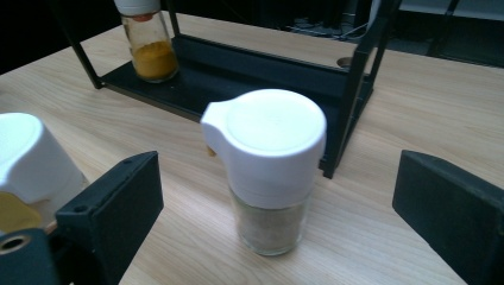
Input: Suppose the image is rotated so its left edge becomes the top edge. Would the jar at x=152, y=54 be above or below the white flip-top lid at x=263, y=127?
Output: Above.
Input: Using a heat-style depth colormap where near is light and far is dark, would the jar at x=152, y=54 or the white flip-top lid at x=263, y=127 be the darker patch? Answer the jar at x=152, y=54 or the white flip-top lid at x=263, y=127.
Output: The jar.
Input: If the lens is focused on the jar at x=152, y=54, should I tell the photographer to turn the focus farther or nearer to sharpen the white flip-top lid at x=263, y=127?
Output: Nearer.
Input: With left and right reversed by mistake, which of the white flip-top lid at x=263, y=127 or the jar at x=152, y=54 would be picked as 'the one on the left'?
Output: The white flip-top lid.
Input: Measuring in pixels up from the bottom edge of the photo, is the white flip-top lid at x=263, y=127 at a lesser height than the jar at x=152, y=54?
Output: Yes.
